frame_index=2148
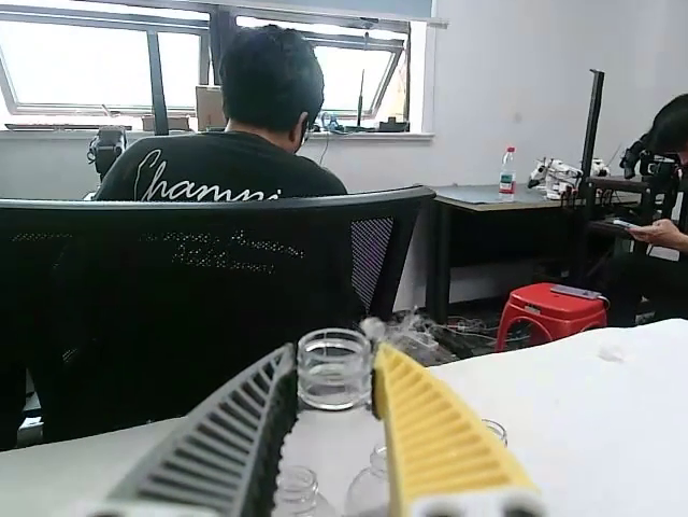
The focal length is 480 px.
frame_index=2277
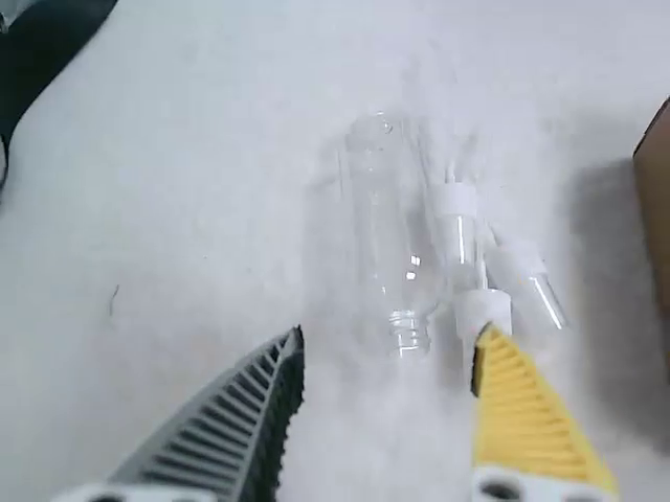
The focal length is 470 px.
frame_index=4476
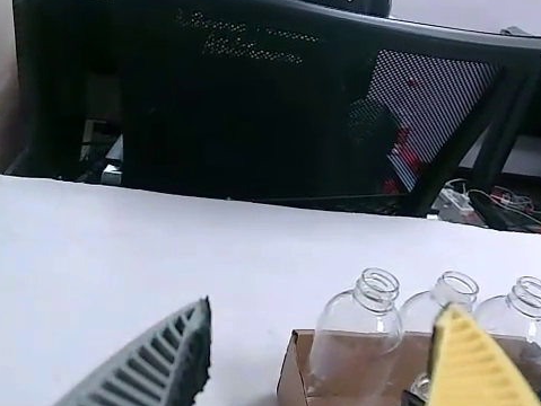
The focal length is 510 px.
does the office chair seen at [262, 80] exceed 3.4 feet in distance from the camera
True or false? false
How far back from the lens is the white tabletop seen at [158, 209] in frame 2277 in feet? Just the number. 0.9
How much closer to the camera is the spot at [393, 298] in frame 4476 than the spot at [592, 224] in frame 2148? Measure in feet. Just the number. 5.3
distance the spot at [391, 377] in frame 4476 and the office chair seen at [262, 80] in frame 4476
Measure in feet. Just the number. 1.2
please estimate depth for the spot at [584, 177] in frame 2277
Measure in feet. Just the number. 0.8
